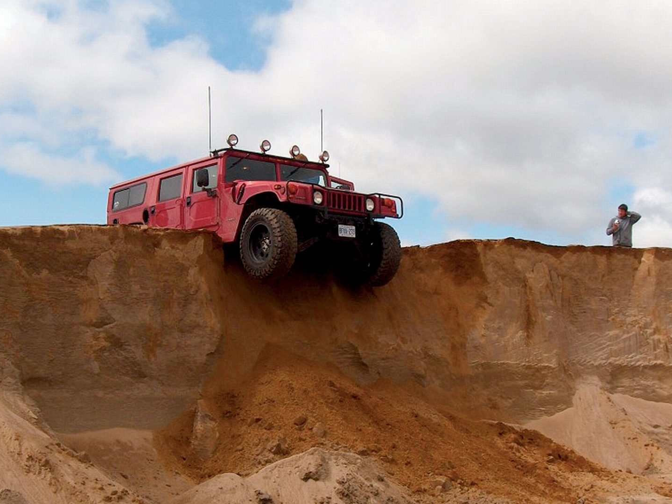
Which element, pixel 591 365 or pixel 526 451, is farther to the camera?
pixel 591 365

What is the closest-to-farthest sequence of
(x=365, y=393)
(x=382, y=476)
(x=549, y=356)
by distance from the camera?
1. (x=382, y=476)
2. (x=365, y=393)
3. (x=549, y=356)

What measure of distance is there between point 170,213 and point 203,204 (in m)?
0.80

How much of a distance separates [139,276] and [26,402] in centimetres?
257

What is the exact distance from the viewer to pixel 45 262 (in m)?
10.9

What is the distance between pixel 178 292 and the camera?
1204 centimetres

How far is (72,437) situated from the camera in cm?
1027

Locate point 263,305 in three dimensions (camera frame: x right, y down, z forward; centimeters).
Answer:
(-108, 80, 1302)

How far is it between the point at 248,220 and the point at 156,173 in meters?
2.65

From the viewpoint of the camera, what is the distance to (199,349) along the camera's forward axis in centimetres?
1193

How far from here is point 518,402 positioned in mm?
14356

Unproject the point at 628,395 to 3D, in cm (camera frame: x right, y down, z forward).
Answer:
(496, 243, 1511)

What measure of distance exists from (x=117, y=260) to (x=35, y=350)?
1704mm

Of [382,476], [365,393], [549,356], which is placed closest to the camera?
[382,476]

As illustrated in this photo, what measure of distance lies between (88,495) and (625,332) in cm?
1054

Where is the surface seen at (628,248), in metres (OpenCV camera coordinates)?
(5.42, -0.07, 16.52)

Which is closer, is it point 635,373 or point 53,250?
point 53,250

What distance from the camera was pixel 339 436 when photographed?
1073 centimetres

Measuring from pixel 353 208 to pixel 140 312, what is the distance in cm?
331

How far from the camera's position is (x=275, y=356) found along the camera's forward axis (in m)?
12.4

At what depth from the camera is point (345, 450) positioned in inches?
415

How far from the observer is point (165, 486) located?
1010 centimetres
